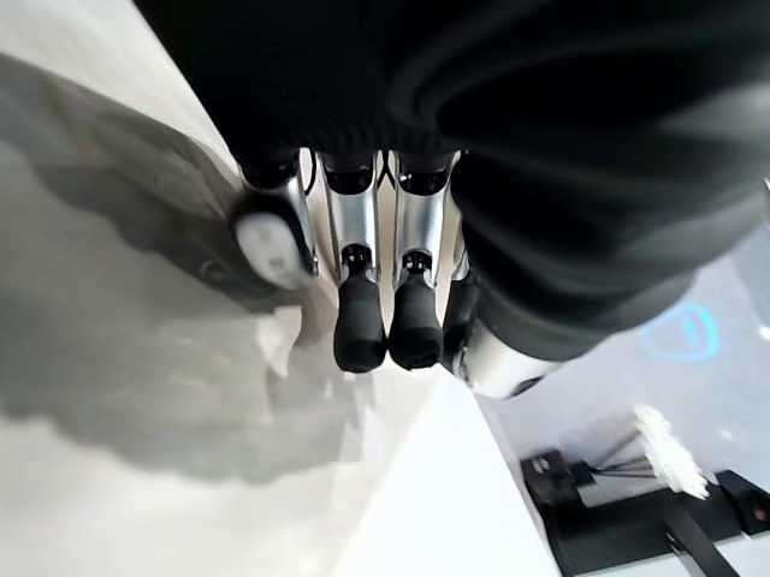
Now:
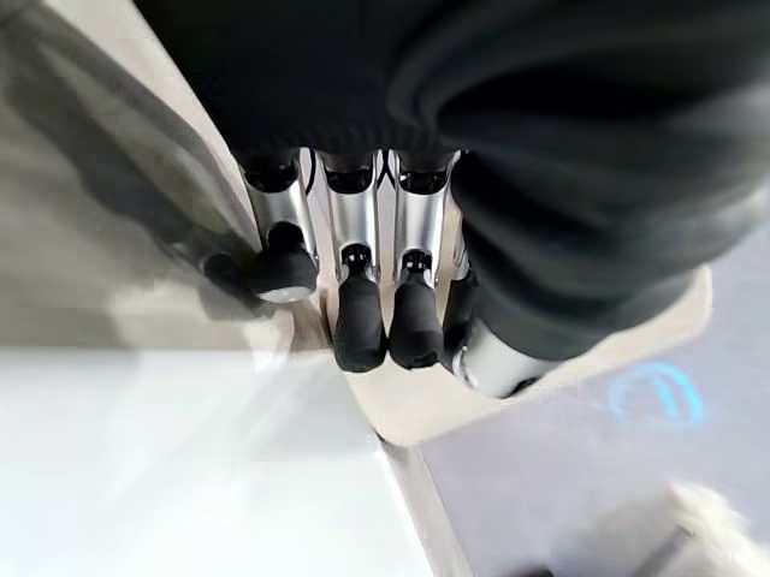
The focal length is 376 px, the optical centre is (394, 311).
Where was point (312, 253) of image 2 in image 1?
on the gripper
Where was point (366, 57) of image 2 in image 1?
on the gripper
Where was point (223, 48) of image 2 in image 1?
on the gripper
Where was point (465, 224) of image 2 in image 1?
on the gripper
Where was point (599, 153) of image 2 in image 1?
on the gripper
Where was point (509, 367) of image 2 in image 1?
on the gripper
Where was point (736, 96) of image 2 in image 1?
on the gripper
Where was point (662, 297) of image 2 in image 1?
on the gripper
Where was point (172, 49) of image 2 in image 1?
on the gripper
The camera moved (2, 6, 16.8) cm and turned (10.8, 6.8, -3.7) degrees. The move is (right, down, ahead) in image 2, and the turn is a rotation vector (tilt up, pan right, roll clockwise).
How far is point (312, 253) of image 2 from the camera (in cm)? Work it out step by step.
Match in image 1: it moves with the camera, so can't triangulate
Depth by eye: about 11.9 cm
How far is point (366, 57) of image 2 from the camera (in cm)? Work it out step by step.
Match in image 1: it moves with the camera, so can't triangulate
Depth by eye: about 5.3 cm
